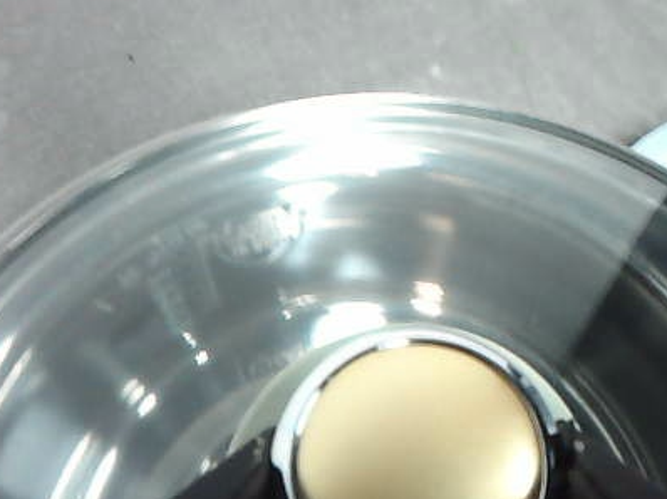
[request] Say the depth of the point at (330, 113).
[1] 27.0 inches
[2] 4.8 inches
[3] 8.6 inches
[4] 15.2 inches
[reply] 3
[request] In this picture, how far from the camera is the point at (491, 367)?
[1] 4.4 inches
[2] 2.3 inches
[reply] 1
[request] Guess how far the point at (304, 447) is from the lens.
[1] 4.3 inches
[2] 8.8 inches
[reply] 1
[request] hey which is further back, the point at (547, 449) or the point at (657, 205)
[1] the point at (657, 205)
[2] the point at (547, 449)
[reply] 1
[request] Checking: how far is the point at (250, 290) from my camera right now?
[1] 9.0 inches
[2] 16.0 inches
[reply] 1
